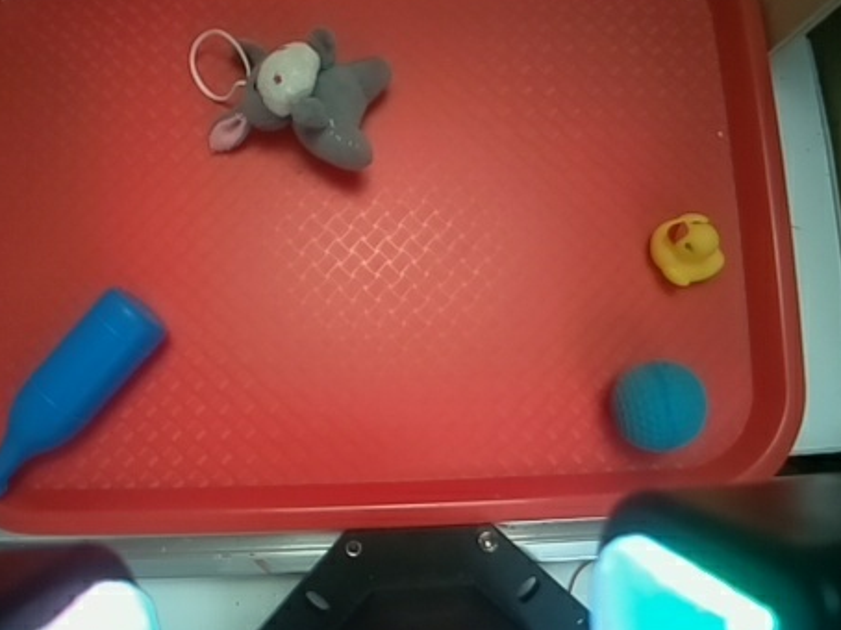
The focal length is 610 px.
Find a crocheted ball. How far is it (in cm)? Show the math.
Location: (660, 406)
Edge pixels: (612, 407), (708, 407)
Span in the image = 708 - 612 = 96 px
Real span ≈ 4.0 cm
Distance = focal length * real span / span in the image = 610 * 4.0 / 96 = 25.4 cm
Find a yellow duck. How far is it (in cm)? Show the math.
Location: (686, 247)
Edge pixels: (655, 263), (720, 237)
Span in the image = sqrt((720 - 655)^2 + (263 - 237)^2) = 70 px
Real span ≈ 3.2 cm
Distance = focal length * real span / span in the image = 610 * 3.2 / 70 = 27.9 cm
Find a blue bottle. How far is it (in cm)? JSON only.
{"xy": [67, 391], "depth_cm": 25.4}
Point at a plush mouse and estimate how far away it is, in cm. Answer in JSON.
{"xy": [299, 95], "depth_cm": 24.9}
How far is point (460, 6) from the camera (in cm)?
29.3
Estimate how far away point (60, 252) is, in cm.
28.2
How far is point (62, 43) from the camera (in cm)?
28.8
